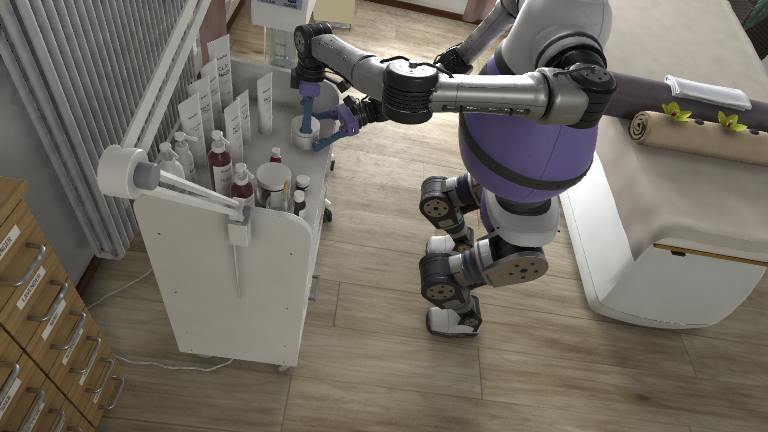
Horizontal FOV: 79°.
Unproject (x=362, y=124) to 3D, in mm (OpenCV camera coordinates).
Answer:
(-58, -245, 1253)

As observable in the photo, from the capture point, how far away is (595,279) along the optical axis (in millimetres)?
1880

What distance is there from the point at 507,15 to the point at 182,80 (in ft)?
4.022

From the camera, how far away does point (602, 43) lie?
972 millimetres

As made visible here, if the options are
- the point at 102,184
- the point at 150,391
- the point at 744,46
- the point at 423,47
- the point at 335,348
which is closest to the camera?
the point at 102,184

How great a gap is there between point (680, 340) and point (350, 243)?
1.408 metres

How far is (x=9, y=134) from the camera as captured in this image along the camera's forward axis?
3.665 feet

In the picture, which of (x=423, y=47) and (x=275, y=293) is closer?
(x=275, y=293)

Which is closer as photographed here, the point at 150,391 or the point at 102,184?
the point at 102,184

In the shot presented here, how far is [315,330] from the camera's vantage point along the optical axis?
1644 mm

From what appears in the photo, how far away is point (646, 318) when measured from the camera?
1.833 m

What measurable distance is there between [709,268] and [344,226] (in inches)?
53.55

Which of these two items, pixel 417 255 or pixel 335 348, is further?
pixel 417 255

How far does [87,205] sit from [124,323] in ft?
1.396

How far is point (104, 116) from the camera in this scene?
1.278 metres

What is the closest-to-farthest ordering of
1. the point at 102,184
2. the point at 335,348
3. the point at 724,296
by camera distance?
1. the point at 102,184
2. the point at 335,348
3. the point at 724,296

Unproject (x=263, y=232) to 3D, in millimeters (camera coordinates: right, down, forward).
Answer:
(-250, 34, 973)

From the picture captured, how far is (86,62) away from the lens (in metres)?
1.153

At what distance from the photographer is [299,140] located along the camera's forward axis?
3.959 ft

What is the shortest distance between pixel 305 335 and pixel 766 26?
10.606 feet

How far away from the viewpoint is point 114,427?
133.7cm

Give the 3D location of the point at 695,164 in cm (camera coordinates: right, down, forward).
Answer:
(98.0, -16.2, 147.4)

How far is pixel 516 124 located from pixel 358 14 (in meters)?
2.451
